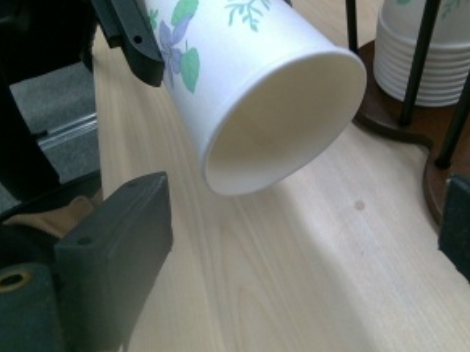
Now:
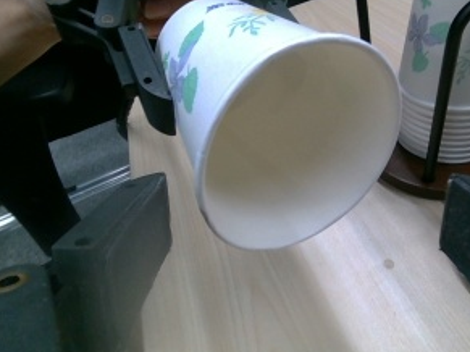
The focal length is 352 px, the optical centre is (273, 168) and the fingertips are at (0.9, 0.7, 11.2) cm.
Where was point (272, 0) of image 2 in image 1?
out of view
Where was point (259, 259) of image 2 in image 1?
[230, 201]
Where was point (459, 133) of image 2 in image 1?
[439, 74]
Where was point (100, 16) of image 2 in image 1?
out of view
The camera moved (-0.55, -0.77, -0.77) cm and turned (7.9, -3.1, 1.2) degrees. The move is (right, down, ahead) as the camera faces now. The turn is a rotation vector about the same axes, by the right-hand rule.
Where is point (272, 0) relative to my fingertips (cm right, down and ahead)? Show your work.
In image 1: out of view, so can't triangulate
Depth ≈ 15.7 cm
Right of the camera = (x − centre x) × depth ÷ focal length = (272 − 273) × 15.7 ÷ 352 = 0.0 cm
Down from the camera = (y − centre y) × depth ÷ focal length = (0 − 168) × 15.7 ÷ 352 = -7.5 cm
Offset = (right, down, depth) − fingertips = (0.0, -7.5, 15.7) − (0.9, 0.7, 11.2) = (-0.9, -8.2, 4.5) cm
Would the fingertips close on that exact spot? no
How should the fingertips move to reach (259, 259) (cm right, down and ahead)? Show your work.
In image 1: (230, 201)
Lens distortion: small
Without the rotation = (230, 201) rotated by (-7.9, 3.1, -1.2) degrees = (250, 251)
Shift in x = 250 − 259 = -9 px, too small to triangulate
Depth ≈ 22.6 cm
Right of the camera = (x − centre x) × depth ÷ focal length = (259 − 273) × 22.6 ÷ 352 = -0.9 cm
Down from the camera = (y − centre y) × depth ÷ focal length = (259 − 168) × 22.6 ÷ 352 = 5.8 cm
Offset = (right, down, depth) − fingertips = (-0.9, 5.8, 22.6) − (0.9, 0.7, 11.2) = (-1.8, 5.1, 11.4) cm
Would the fingertips close on that exact spot? no
